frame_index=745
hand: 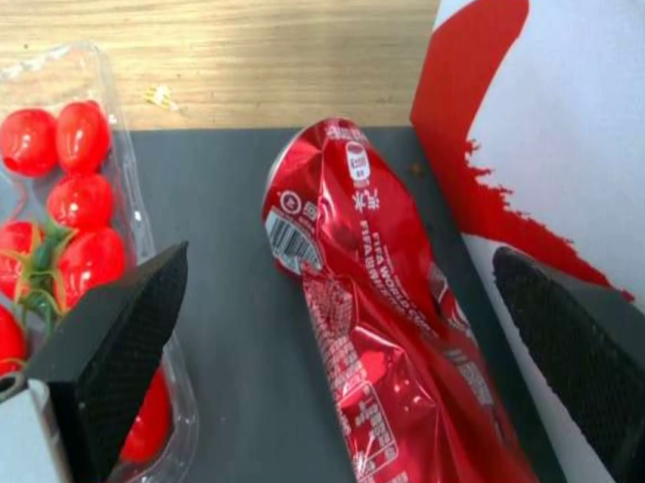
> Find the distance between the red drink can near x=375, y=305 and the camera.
13 centimeters
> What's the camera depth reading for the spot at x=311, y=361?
17 centimeters
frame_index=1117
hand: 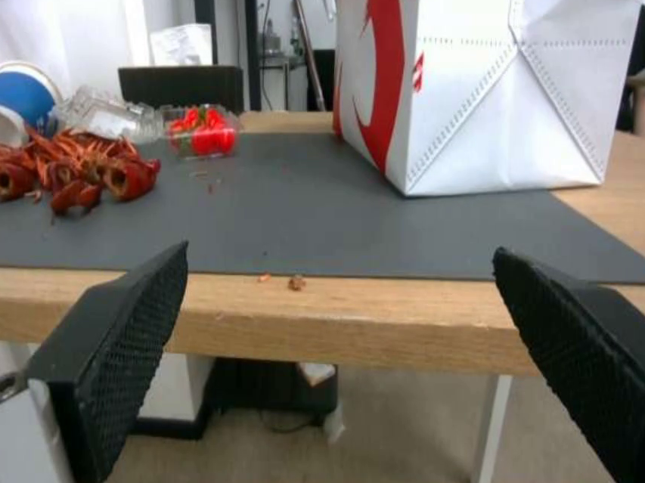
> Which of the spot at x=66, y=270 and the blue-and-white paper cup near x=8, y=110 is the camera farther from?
The blue-and-white paper cup near x=8, y=110
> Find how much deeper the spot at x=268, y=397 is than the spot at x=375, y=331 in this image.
103 centimeters
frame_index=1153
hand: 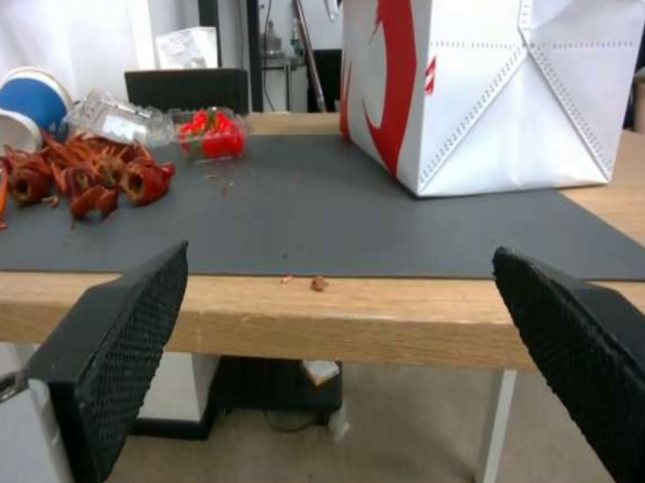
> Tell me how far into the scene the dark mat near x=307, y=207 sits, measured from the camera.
32 centimeters
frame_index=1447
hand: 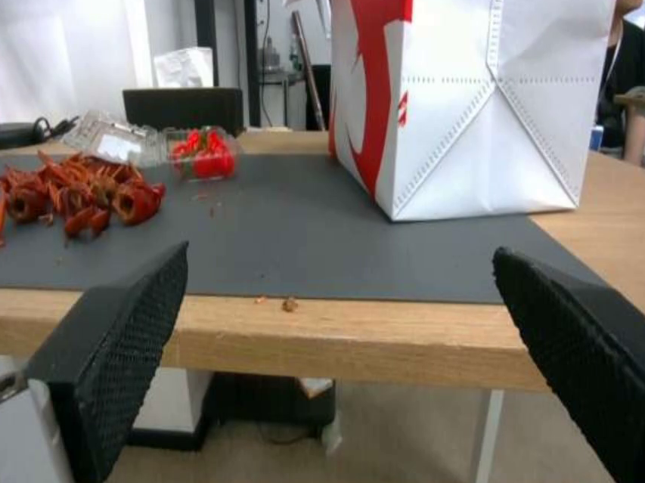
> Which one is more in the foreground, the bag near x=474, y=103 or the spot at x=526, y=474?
The bag near x=474, y=103
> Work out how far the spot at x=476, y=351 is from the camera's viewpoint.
20 centimeters
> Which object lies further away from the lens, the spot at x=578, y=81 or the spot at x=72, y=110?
The spot at x=72, y=110
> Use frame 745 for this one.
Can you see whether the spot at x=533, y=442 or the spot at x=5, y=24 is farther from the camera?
The spot at x=5, y=24
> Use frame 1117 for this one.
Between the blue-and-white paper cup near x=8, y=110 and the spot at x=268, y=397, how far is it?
97 centimeters
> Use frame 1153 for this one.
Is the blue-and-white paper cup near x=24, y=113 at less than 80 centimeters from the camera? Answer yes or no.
Yes
